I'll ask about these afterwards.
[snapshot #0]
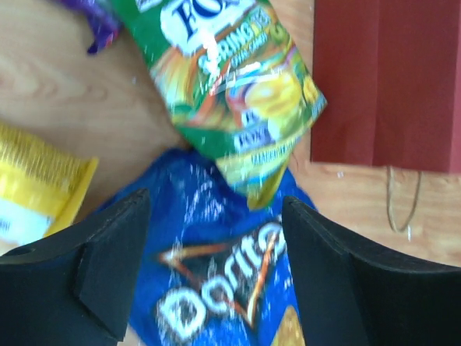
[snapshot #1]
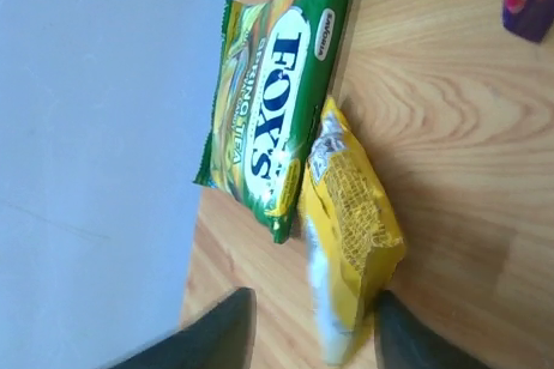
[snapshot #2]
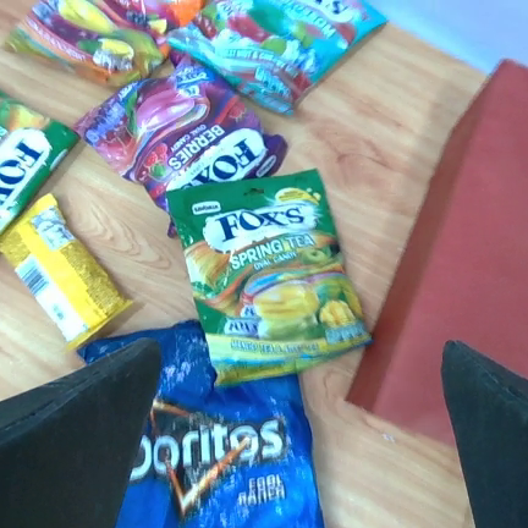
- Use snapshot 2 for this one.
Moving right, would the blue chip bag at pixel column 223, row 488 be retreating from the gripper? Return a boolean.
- false
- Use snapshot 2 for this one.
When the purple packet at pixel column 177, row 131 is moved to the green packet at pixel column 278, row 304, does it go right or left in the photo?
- right
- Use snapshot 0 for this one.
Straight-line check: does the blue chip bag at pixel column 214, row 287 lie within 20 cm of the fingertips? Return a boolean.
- true
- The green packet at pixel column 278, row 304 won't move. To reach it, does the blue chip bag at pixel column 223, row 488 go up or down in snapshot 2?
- up
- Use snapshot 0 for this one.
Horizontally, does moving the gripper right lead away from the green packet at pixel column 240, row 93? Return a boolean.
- false
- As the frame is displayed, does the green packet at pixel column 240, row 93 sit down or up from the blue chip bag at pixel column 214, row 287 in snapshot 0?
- up
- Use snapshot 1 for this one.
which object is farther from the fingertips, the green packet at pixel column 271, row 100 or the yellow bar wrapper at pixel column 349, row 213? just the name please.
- the green packet
